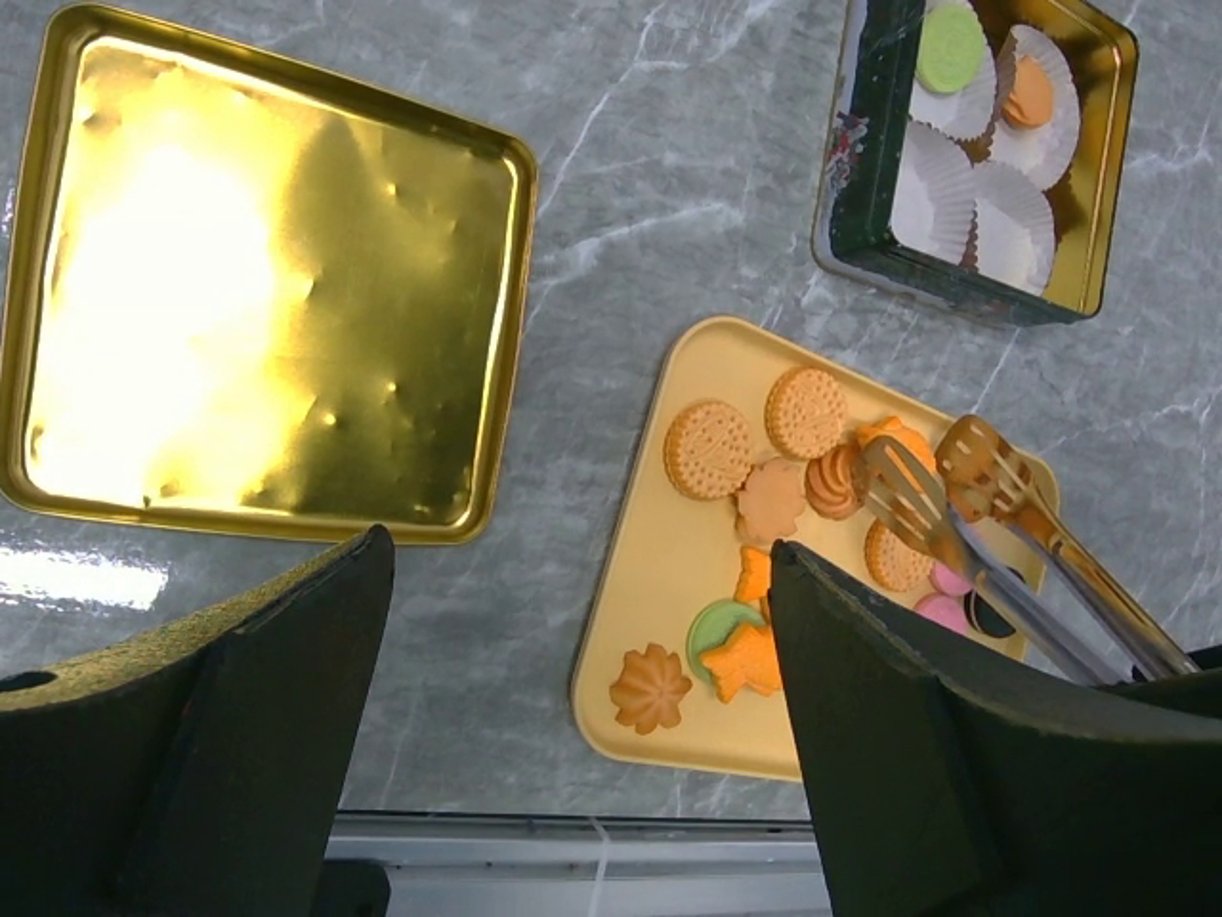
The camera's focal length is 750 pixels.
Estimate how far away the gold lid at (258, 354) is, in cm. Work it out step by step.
Real size ≈ 18.0 cm
Opposite edges: (238, 533), (293, 60)
Size in pixels = √((293 − 238)² + (533 − 60)²) = 476 px
Distance = focal length × real size ÷ size in pixels = 750 × 18.0 ÷ 476 = 28.4 cm
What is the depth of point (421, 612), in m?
0.323
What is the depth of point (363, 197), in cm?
29.9
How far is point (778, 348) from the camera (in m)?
0.385
